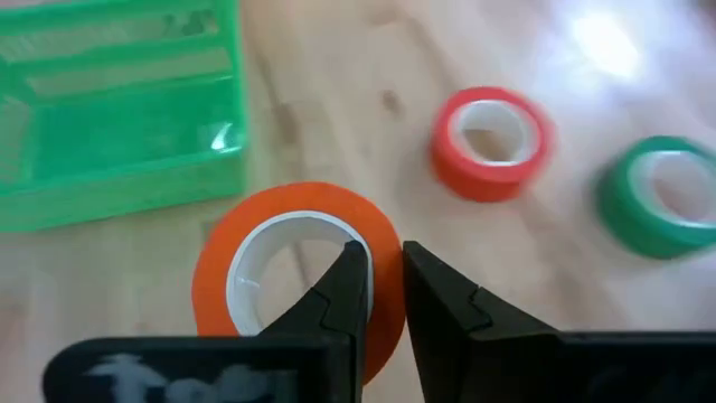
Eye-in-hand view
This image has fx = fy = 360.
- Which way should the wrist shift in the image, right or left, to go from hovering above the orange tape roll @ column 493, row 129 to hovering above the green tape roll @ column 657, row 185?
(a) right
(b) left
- a
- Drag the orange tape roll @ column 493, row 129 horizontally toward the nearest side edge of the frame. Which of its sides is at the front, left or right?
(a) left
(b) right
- b
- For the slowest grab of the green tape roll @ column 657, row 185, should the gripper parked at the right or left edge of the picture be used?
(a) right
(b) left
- b
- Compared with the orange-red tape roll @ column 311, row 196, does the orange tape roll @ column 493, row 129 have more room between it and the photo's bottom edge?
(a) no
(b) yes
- b
